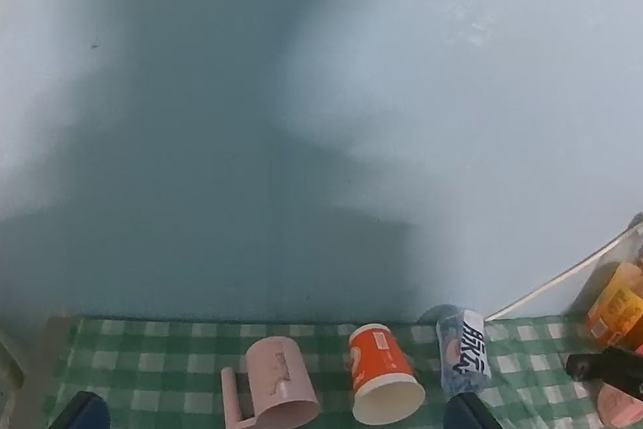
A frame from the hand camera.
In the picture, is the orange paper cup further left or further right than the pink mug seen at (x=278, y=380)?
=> Right.
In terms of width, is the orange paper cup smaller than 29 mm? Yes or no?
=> No.
